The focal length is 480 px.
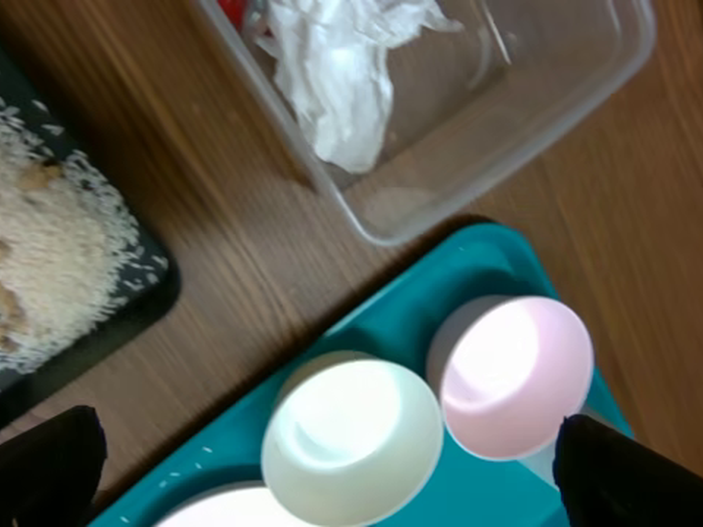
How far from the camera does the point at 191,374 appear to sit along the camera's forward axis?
307 millimetres

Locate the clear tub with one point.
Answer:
(549, 88)

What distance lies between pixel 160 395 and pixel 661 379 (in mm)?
432

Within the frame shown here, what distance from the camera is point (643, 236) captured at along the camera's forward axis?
39.9 cm

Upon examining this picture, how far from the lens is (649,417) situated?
1.480 feet

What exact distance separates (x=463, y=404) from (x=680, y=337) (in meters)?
0.227

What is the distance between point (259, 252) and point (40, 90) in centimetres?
14.9

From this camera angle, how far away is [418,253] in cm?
34.0

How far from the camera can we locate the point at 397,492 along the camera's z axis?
323mm

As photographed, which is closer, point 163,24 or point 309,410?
point 163,24

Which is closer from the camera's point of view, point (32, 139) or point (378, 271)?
point (32, 139)

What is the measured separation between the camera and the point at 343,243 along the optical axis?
0.319m

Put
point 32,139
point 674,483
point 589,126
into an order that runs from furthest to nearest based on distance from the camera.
point 589,126
point 32,139
point 674,483

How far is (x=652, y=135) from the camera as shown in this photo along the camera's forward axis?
378mm

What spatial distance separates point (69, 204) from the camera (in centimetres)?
25.6

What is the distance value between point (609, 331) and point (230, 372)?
31.6 centimetres

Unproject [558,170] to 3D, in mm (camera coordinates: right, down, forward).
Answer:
(154, -69, 359)

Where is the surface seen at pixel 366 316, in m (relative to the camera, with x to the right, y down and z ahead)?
(0.010, 0.037, 0.335)
